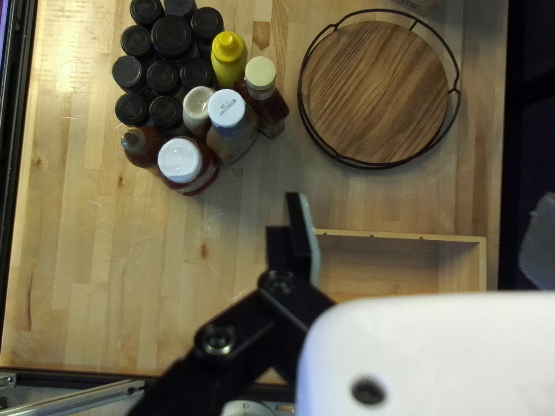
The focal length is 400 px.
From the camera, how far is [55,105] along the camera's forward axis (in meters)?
0.63

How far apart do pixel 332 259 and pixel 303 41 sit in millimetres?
353

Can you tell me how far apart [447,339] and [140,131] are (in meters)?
0.47

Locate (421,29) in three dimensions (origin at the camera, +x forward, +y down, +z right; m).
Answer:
(0.664, -0.290, 0.233)

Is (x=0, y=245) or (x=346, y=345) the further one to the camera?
(x=0, y=245)

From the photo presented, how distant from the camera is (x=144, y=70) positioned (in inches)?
21.04

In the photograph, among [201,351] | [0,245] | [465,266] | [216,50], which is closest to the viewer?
[201,351]

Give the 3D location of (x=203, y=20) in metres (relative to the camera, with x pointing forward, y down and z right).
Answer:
(0.538, -0.254, -0.100)

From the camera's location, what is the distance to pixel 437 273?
642 mm

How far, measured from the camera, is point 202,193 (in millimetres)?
636

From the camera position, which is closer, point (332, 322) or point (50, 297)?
point (332, 322)

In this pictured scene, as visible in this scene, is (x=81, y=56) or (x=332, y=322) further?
(x=81, y=56)

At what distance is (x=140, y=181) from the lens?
2.075ft

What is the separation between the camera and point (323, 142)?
0.62 metres

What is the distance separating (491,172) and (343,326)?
0.66m

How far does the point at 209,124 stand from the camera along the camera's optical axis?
1.711 ft

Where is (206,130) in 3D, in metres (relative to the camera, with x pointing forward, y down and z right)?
(0.529, -0.103, -0.095)

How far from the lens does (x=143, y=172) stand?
0.63 m

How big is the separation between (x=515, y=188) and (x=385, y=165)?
0.40m

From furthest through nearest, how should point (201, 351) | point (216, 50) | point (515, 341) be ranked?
point (216, 50) → point (201, 351) → point (515, 341)

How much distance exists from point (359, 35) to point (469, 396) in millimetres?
648

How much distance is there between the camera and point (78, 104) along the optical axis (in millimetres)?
633

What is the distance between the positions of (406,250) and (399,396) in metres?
0.60
